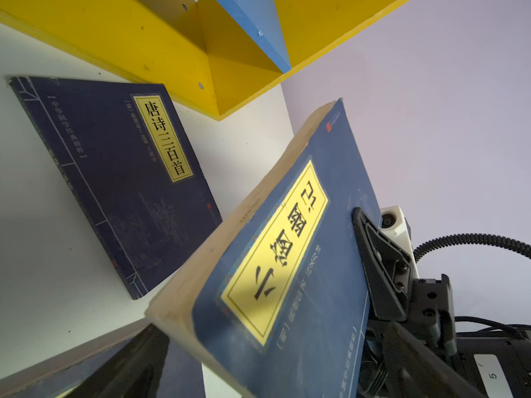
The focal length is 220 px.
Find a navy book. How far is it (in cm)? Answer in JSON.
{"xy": [111, 131], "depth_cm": 21.6}
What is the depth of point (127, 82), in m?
0.254
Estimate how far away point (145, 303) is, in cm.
21.1
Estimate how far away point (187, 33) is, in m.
0.347
